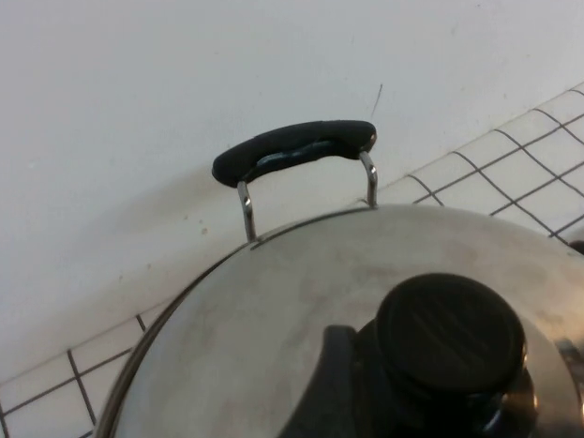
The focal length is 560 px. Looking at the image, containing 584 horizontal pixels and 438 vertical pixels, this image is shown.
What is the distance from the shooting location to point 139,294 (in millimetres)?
400

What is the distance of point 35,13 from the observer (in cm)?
26.3

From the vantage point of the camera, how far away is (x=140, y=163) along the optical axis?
1.109 ft

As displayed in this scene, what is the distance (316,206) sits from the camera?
0.446 metres

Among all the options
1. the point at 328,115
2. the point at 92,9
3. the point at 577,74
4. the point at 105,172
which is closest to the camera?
the point at 92,9

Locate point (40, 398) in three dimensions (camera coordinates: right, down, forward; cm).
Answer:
(-17.2, 12.3, 39.0)

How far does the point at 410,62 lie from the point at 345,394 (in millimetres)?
364

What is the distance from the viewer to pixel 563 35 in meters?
0.489

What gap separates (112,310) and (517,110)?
390 mm

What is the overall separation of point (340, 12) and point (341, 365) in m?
0.303

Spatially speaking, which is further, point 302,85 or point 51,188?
point 302,85

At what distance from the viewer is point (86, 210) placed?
0.336 m

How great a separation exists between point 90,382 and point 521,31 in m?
0.421

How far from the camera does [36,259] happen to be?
336mm

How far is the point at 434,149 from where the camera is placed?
19.28 inches

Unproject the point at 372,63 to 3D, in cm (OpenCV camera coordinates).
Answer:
(5.5, -10.7, 39.3)

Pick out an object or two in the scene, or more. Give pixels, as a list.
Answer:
- knob [450, 333]

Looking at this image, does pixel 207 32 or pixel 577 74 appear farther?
pixel 577 74
